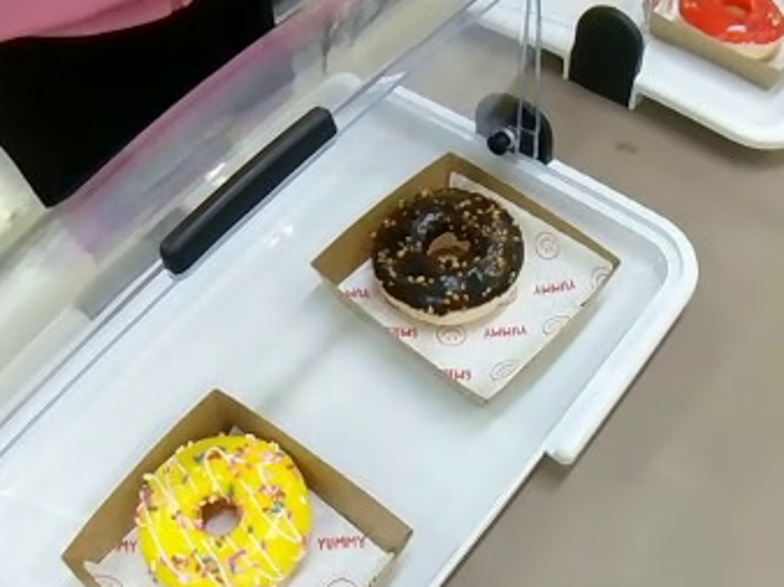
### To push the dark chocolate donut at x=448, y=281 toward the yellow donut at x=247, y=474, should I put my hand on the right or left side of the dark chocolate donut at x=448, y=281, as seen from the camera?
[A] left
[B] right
B

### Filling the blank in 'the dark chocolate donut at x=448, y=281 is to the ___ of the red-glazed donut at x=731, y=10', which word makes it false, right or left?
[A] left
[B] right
B

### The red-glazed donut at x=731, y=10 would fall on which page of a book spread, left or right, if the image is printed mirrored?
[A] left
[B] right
A

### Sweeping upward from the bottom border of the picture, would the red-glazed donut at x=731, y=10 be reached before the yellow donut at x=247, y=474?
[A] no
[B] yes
A

